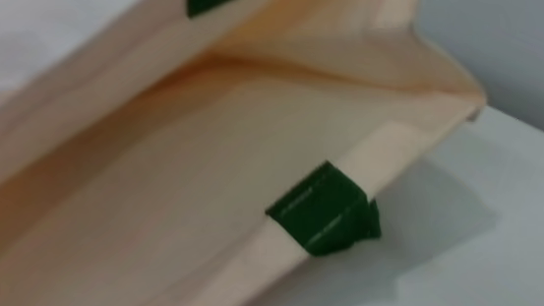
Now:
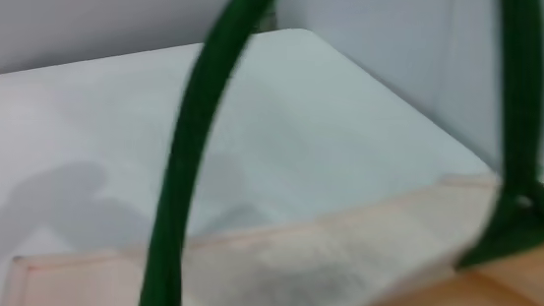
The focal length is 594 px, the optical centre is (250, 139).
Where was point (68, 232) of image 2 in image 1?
out of view
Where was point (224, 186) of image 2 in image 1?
[16, 57]
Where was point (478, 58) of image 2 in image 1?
out of view
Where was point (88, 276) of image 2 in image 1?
out of view
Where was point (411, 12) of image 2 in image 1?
out of view
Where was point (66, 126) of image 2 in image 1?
out of view
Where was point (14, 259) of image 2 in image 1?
out of view
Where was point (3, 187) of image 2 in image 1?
out of view
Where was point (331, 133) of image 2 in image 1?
out of view
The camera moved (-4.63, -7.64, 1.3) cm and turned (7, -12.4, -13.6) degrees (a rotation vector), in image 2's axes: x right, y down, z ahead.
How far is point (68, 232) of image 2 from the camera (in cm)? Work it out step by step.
Same point in image 1: out of view, so can't triangulate
Estimated depth ~ 46.8 cm
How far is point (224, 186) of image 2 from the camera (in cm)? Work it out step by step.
Same point in image 1: (16, 57)
Lens distortion: small
With the camera's turn undone = (16, 57) rotated by (-7, 12.4, 13.6) degrees = (171, 98)
Disparity in y = 98 - 186 = -88 px
Pixels from centre = 98 - 139 = -41 px
Depth = (focal length * move down - pixels from centre * move ahead) / disparity = (594 * (-7.64) - (-41) * 1.3) / (-88) = (-4538.16 - (-53.3)) / (-88) = -4484.86 / (-88) = 51.0 cm
